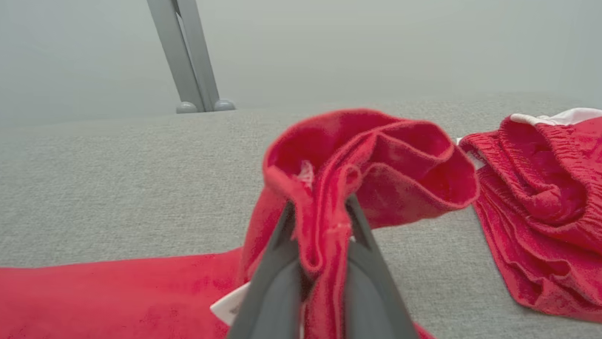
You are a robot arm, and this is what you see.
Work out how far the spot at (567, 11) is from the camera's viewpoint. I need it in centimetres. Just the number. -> 61.1
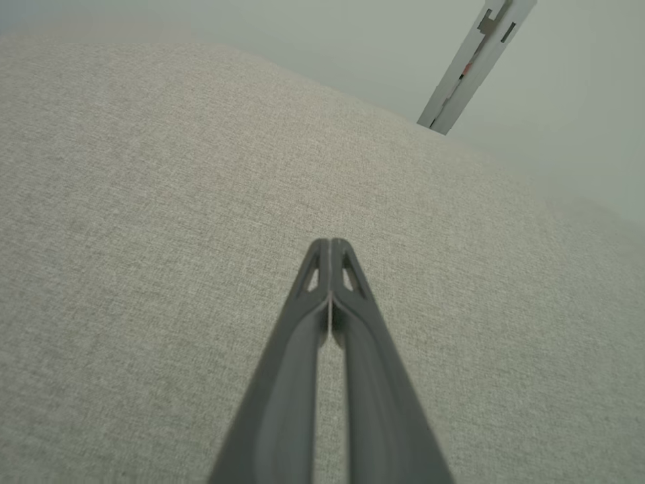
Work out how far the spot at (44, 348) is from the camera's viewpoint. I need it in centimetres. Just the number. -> 12.8
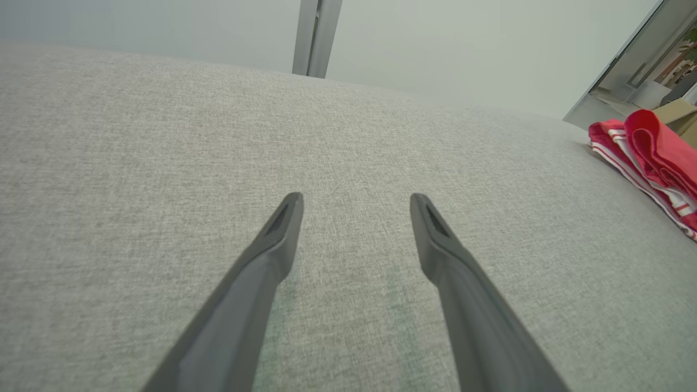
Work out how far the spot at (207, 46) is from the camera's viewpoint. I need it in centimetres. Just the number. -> 48.2
